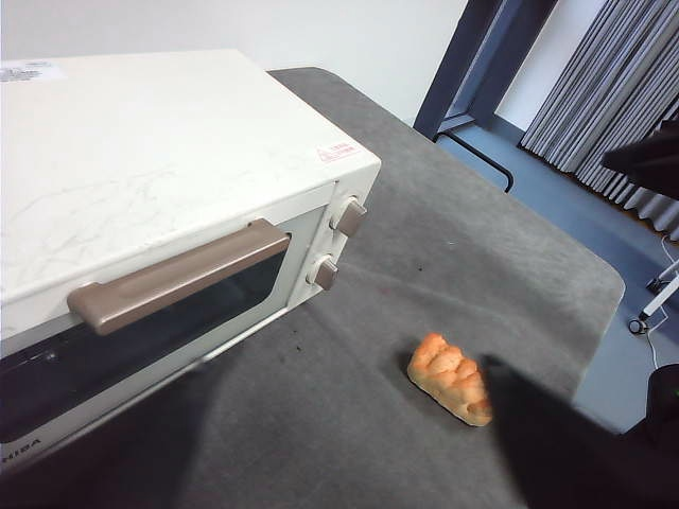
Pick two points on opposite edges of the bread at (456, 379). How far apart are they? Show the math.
Real size ≈ 6.0 cm
Edge pixels: (438, 403), (473, 359)
Apparent size = √((473 − 438)² + (403 − 359)²) = 56 px
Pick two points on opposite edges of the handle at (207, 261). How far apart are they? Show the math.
Real size ≈ 13.3 cm
Edge pixels: (78, 317), (281, 230)
Apparent size = √((281 − 78)² + (317 − 230)²) = 221 px
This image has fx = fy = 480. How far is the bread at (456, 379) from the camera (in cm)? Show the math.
Distance = focal length × real size ÷ apparent size = 480 × 6.0 ÷ 56 = 51.4 cm
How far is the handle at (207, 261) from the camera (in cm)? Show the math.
Distance = focal length × real size ÷ apparent size = 480 × 13.3 ÷ 221 = 28.9 cm
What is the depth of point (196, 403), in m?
0.106
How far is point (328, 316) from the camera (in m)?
0.553
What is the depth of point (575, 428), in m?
0.083
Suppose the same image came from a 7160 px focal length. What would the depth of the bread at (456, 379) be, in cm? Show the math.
Distance = focal length × real size ÷ apparent size = 7160 × 6.0 ÷ 56 = 767.1 cm
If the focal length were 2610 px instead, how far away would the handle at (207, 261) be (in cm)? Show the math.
Distance = focal length × real size ÷ apparent size = 2610 × 13.3 ÷ 221 = 157.1 cm
